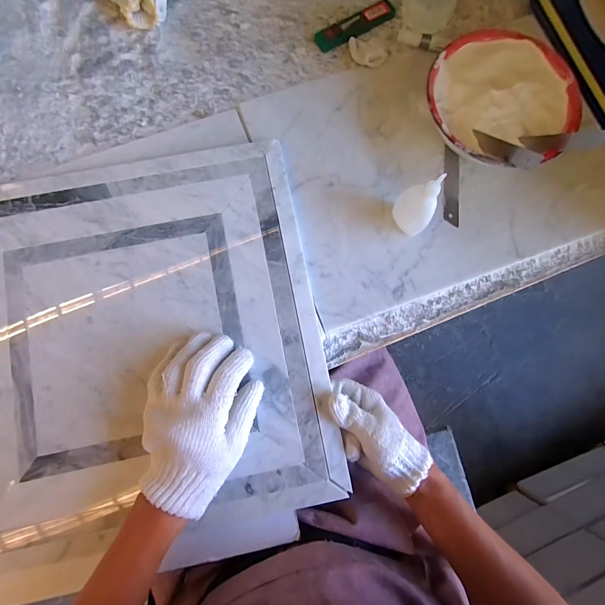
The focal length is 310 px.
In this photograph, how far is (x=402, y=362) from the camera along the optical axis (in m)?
1.120

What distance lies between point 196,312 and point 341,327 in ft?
0.524

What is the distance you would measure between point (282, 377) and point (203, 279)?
136 mm

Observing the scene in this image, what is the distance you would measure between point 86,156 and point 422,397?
1139 mm

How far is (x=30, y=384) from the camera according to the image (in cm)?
31.7

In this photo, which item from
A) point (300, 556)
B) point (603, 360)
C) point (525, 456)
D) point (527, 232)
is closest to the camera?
point (300, 556)

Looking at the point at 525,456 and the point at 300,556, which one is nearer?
the point at 300,556

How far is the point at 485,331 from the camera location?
1129mm

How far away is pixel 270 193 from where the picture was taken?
353 mm

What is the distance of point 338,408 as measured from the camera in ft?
1.015

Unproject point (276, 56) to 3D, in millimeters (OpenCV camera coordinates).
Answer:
(-35, -325, 407)

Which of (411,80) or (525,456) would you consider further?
(525,456)

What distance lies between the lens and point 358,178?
0.373m

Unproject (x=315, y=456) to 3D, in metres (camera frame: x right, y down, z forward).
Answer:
(0.013, 0.157, 0.315)

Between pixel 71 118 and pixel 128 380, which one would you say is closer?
pixel 128 380

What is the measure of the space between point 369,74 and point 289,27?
0.429 ft

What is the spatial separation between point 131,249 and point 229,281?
0.373 ft

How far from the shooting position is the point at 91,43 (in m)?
0.401

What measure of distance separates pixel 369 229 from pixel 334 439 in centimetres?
23.8

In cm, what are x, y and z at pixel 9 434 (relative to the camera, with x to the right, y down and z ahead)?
(-29.2, 13.2, 30.8)

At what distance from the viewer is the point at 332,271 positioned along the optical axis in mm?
355

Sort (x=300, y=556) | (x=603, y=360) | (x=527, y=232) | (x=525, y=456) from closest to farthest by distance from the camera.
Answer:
(x=300, y=556) → (x=527, y=232) → (x=525, y=456) → (x=603, y=360)

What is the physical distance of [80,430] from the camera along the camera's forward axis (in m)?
0.312
